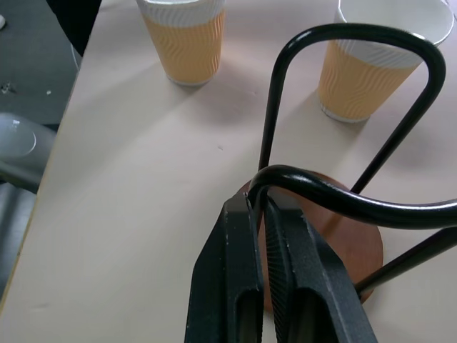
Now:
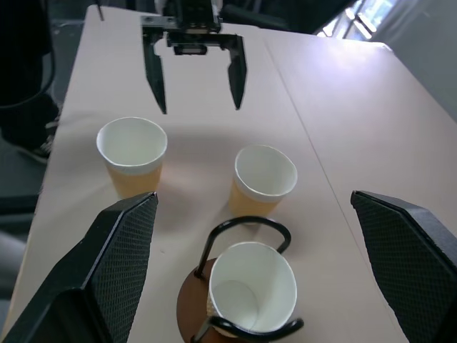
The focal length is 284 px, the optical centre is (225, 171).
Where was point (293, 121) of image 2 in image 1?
out of view
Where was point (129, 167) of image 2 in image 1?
[172, 11]
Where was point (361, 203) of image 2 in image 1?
on the gripper
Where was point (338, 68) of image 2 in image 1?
out of view
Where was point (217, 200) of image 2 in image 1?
[300, 89]
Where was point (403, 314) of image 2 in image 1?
on the gripper
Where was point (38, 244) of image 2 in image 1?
[68, 128]
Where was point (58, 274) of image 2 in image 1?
on the gripper
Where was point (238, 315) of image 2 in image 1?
hidden
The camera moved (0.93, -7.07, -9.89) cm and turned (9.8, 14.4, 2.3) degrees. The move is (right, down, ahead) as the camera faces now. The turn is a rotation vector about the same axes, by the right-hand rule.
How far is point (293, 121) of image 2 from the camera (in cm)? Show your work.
In image 1: out of view, so can't triangulate
Estimated depth ≈ 52.1 cm
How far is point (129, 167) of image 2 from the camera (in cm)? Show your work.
In image 1: (172, 11)
Lens distortion: small
Corrected for the turn = (172, 11) rotated by (-9.8, -14.4, -2.3) degrees = (95, 64)
Disparity in y = 64 - 167 = -103 px
Pixels from centre = 64 - 171 = -107 px
Depth = (focal length * move down - pixels from centre * move ahead) / disparity = (284 * (-7.07) - (-107) * (-9.89)) / (-103) = (-2007.88 - 1058.23) / (-103) = -3066.11 / (-103) = 29.8 cm
